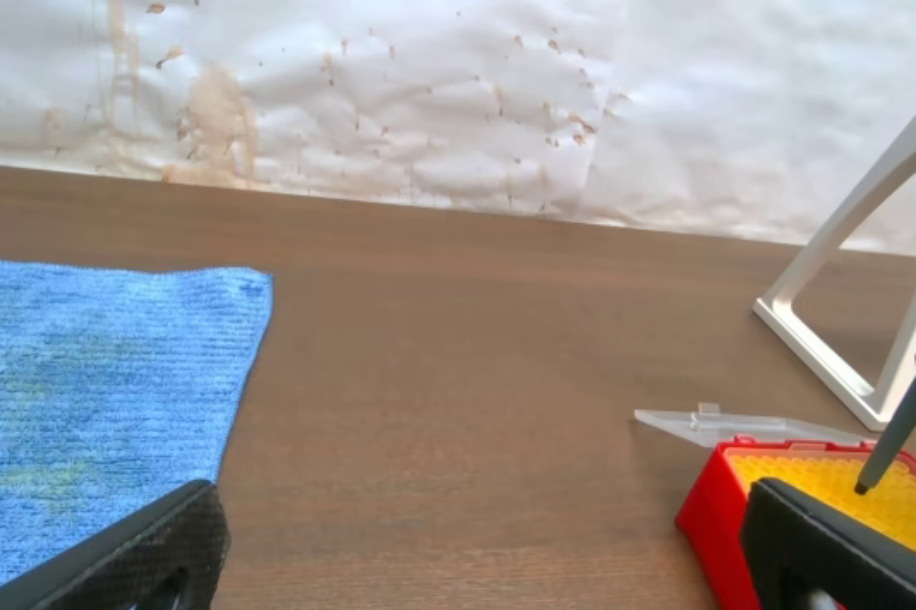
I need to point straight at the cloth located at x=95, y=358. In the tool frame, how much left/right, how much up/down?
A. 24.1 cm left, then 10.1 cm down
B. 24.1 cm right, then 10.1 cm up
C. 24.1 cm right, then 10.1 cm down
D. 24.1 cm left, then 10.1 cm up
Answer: A.
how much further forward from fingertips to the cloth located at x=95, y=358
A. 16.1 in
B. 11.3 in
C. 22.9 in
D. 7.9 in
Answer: D.
